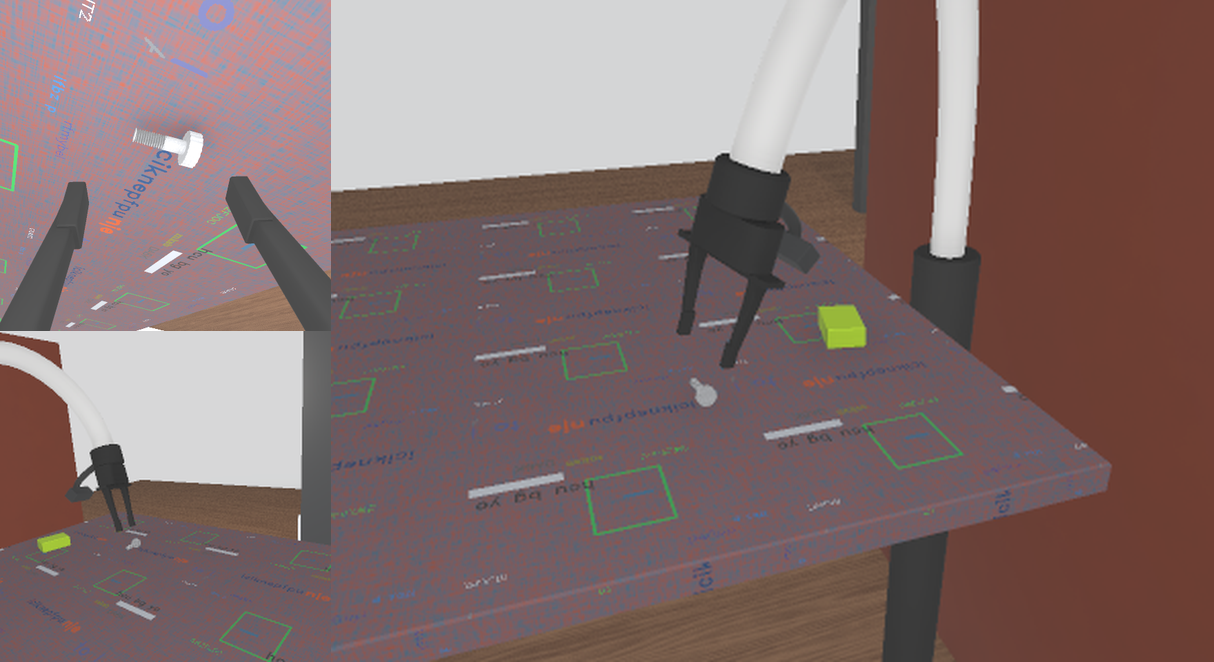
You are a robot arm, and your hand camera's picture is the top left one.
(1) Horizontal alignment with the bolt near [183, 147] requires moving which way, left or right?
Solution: right
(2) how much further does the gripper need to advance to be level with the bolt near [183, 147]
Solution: ~1.3 in
